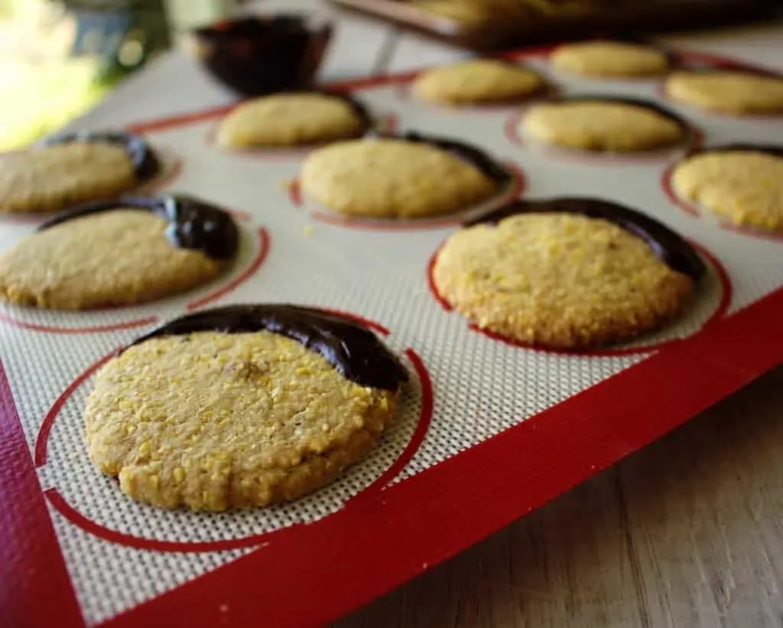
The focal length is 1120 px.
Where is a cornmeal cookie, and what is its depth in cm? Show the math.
Location: (239, 406)
Endpoints: (87, 437), (406, 373)
Apparent size = sqrt((406 - 87)^2 + (437 - 373)^2) = 325 px
Real size ≈ 5.9 cm
Depth = focal length * real size / apparent size = 1120 * 5.9 / 325 = 20.3 cm
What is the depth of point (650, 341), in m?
0.226
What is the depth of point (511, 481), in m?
0.191
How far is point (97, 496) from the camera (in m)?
0.190
